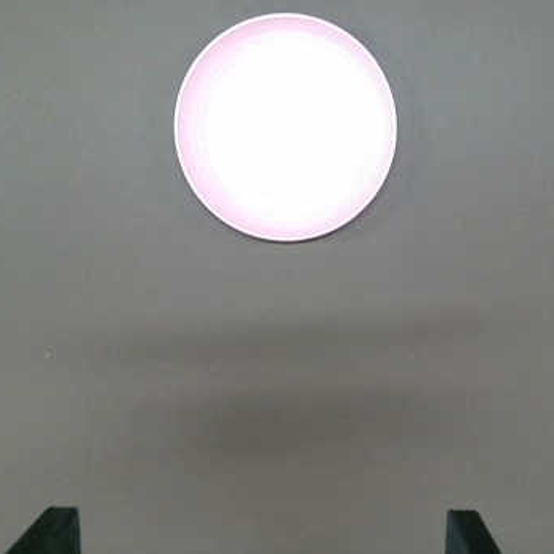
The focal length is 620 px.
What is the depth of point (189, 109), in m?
0.552
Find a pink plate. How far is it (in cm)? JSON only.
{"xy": [287, 106], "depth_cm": 56.0}
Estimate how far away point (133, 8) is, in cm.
55.3
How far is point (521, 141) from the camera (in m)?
0.573
